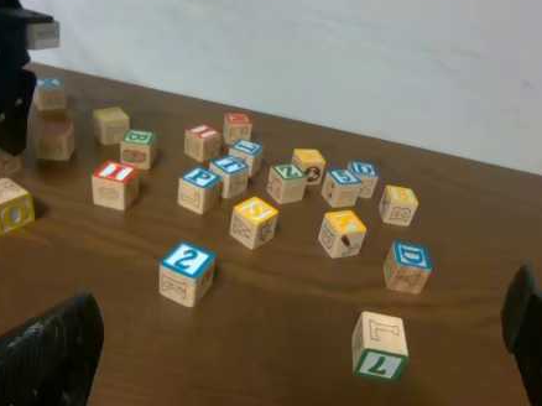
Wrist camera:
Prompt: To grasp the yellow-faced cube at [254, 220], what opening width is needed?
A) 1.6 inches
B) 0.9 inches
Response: A)

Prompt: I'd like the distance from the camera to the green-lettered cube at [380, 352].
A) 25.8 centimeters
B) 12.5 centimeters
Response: A)

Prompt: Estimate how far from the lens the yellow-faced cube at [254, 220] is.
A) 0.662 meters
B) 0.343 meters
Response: B)

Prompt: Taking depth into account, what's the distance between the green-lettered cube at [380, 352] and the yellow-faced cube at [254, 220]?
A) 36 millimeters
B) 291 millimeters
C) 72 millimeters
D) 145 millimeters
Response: D)

